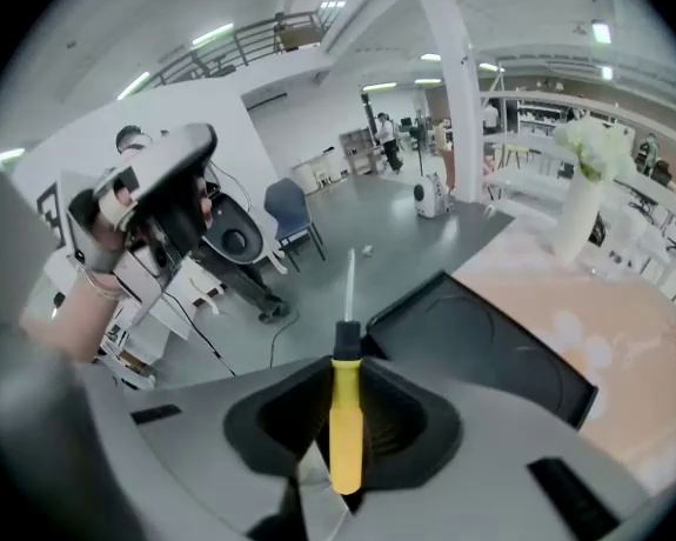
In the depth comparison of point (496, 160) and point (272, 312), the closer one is point (272, 312).
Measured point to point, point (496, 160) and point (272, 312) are 13.3 ft apart.
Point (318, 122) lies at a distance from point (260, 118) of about 4.6 ft.
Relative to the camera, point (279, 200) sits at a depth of 6.0 ft.
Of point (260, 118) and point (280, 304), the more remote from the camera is point (260, 118).
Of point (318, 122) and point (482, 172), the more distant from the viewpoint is point (318, 122).
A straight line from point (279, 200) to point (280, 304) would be 3.6 ft long.
